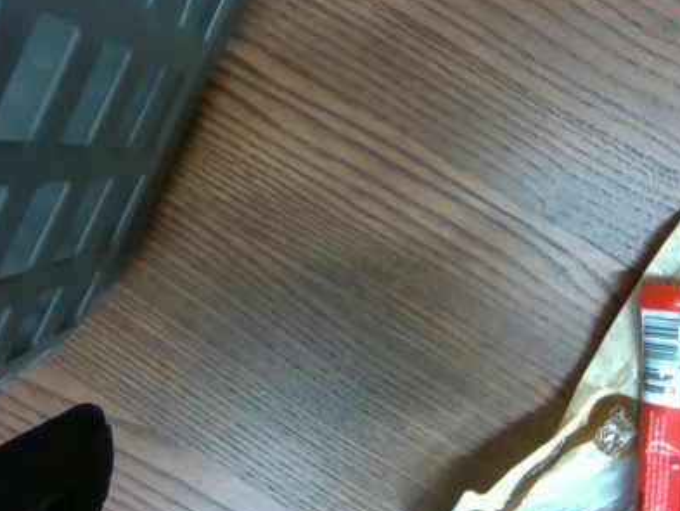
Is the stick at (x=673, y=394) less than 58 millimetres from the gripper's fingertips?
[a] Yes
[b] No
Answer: b
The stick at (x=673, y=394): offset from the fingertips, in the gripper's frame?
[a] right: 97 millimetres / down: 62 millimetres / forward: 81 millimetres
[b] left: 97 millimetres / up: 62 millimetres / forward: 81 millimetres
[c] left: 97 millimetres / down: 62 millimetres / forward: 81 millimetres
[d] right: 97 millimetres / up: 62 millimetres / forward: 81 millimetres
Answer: a
